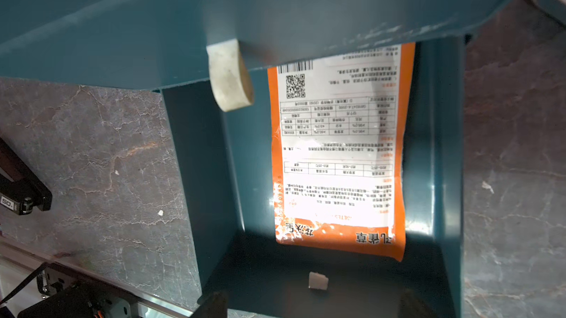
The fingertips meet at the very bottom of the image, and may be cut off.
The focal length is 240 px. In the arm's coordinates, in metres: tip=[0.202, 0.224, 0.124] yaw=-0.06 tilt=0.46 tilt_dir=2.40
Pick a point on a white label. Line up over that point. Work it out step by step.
White label: pixel (337, 93)
Where the gripper would land: (358, 214)
Offset right in the picture ≈ -0.020 m
Offset up in the picture ≈ 0.091 m
Picture right, in the arm's axes = (cos(yaw), sin(yaw)) = (cos(-0.06), sin(-0.06)) = (0.998, -0.060)
Picture up, in the arm's axes = (-sin(yaw), cos(yaw)) = (0.060, 0.998)
Move = offset right × picture right + offset up × picture up = -0.020 × (0.998, -0.060) + 0.091 × (0.060, 0.998) = (-0.015, 0.092) m
Target = tip + move = (0.202, 0.224) + (-0.015, 0.092) = (0.187, 0.316) m
Distance to move = √((-0.015)² + 0.092²) = 0.093 m
Already lined up (within 0.02 m)? 0.093 ≥ 0.02, so no
